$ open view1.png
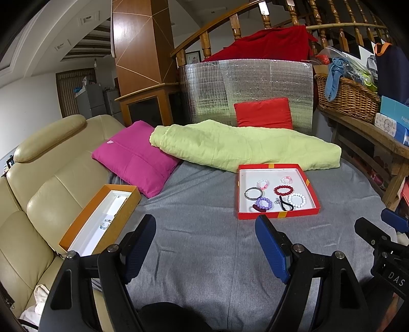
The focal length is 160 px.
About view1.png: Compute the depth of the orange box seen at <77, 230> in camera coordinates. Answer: 16.4 inches
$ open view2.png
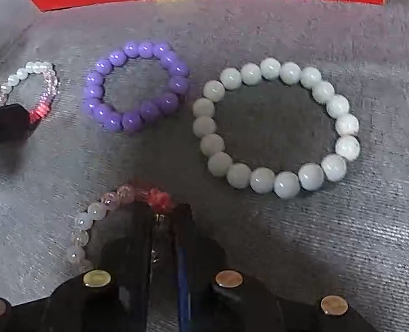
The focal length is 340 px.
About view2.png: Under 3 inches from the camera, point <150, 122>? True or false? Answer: false
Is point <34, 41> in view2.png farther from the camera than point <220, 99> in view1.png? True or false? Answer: false
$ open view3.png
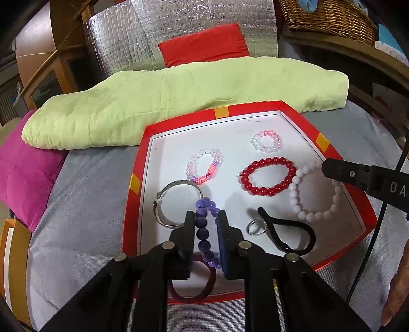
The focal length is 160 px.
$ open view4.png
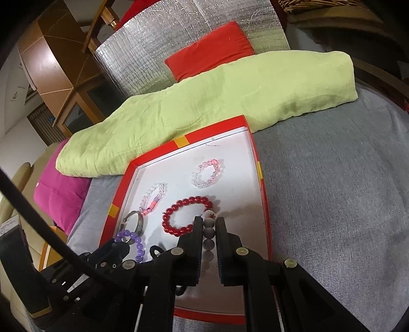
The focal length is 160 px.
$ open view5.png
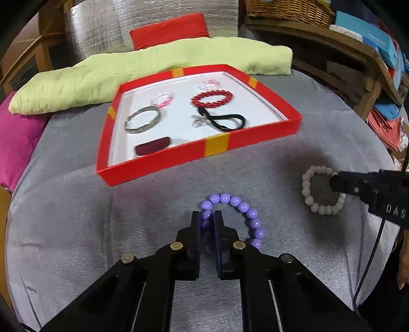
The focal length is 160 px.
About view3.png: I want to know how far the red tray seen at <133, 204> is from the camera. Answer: 6.8 inches
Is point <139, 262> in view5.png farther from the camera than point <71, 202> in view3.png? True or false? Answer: false
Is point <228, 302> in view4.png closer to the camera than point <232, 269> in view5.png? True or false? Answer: false
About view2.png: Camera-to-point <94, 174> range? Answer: 5.9 inches
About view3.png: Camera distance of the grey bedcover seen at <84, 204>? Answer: 8.1 inches
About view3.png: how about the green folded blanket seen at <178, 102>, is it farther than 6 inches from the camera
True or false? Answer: true
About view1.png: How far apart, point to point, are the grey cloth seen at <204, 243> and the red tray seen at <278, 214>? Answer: 8.9 inches
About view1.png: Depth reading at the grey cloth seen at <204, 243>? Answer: 15.4 inches
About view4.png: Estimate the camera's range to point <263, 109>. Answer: 8.8 inches
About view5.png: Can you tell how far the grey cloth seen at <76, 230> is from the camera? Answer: 4.8 inches
